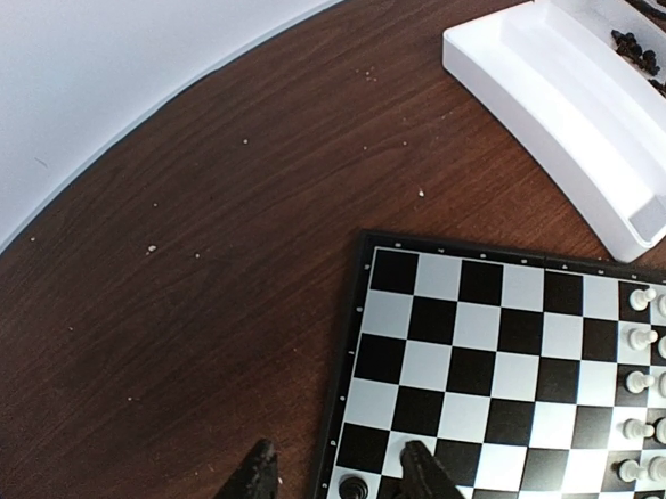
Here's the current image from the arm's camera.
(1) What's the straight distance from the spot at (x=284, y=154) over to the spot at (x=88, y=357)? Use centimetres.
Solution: ~27.6 cm
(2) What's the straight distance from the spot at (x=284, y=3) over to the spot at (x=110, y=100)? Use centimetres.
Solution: ~25.0 cm
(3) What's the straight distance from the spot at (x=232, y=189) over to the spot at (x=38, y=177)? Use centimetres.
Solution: ~30.1 cm
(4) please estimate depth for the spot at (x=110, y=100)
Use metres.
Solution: ~0.392 m
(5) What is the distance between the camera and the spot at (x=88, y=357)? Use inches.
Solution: ~12.3 in
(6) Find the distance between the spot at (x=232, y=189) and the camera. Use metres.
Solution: ~0.346 m
